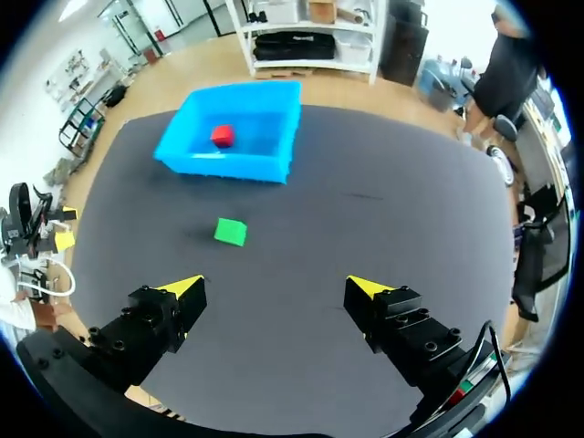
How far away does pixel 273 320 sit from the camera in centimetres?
23.0

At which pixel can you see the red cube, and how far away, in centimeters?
(222,135), 30.2 centimeters

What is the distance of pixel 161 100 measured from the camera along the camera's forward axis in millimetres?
1704

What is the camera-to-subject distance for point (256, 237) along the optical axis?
27.1 centimetres

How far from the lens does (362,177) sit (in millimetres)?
275

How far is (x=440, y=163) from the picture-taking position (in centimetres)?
26.0

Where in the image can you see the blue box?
[273,155]

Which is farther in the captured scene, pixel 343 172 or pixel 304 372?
pixel 343 172

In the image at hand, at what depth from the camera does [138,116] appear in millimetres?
1720

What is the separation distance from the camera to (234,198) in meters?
0.30

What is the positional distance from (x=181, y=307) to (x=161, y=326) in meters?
0.02

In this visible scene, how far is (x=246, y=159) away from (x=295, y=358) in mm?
273

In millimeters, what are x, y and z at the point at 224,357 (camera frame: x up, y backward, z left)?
(-214, -218, 86)

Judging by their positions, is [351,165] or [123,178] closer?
[351,165]

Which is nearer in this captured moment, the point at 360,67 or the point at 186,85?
the point at 360,67

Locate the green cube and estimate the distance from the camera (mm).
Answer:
(231, 231), 249 mm

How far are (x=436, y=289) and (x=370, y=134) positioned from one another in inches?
11.05

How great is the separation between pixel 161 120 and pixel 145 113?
2.08 metres

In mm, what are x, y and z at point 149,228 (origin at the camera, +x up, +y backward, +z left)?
(-30, -305, 253)

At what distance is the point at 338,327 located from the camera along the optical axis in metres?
0.21
